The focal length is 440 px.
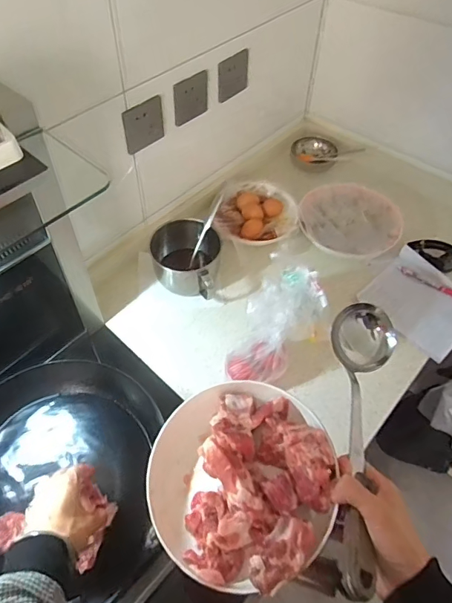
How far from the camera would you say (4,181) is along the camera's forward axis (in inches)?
18.91

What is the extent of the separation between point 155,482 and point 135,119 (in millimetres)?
583

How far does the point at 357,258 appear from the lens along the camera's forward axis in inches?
38.25

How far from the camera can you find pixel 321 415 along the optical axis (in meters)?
0.787

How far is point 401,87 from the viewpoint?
113.6 cm

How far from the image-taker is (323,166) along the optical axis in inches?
45.27

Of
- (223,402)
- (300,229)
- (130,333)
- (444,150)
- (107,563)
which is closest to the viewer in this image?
(223,402)

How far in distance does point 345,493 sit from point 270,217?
0.717 metres

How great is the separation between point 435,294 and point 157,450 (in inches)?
27.37

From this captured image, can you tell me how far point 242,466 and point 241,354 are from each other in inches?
13.61

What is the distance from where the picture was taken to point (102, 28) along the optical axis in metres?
0.615

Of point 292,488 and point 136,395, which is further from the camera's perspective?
point 136,395

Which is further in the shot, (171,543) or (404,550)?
(171,543)

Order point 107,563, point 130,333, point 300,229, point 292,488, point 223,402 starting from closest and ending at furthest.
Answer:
point 292,488 → point 223,402 → point 107,563 → point 130,333 → point 300,229

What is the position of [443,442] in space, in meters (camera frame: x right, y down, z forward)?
(0.579, 0.369, 1.297)

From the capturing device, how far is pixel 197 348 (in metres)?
0.874

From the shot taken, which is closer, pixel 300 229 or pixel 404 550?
pixel 404 550

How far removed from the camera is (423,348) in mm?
889

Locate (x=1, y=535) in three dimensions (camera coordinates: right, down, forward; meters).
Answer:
(-0.304, 0.310, 0.614)

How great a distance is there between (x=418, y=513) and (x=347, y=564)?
1.373 meters

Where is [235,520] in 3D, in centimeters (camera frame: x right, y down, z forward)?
(0.7, 21.1, 46.5)

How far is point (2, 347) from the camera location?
0.862m

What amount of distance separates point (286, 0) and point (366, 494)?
105.2 centimetres
